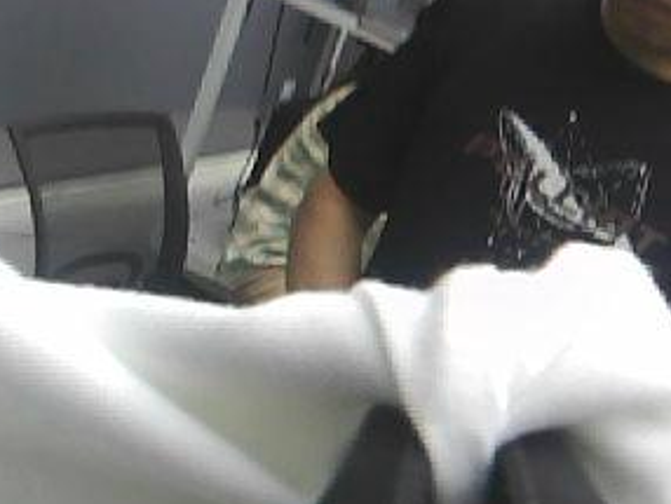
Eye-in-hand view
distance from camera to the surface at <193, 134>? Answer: ~3.41 meters
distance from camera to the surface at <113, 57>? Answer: ~3.86 meters
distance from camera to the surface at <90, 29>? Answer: ~3.72 meters
